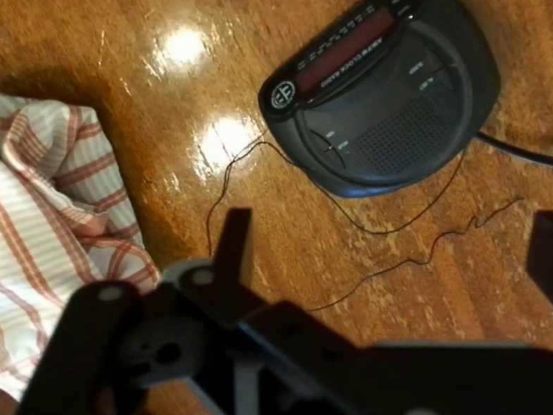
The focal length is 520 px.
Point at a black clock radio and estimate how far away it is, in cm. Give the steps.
Location: (379, 99)
Opposite edges: (299, 167), (475, 22)
Size in the image = √((475 - 299)² + (167 - 22)²) = 228 px
True size ≈ 12.9 cm
Distance from the camera = focal length × true size / size in the image = 520 × 12.9 / 228 = 29.4 cm
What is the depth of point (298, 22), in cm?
33.0
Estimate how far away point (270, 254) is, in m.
0.41
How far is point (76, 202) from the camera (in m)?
0.35
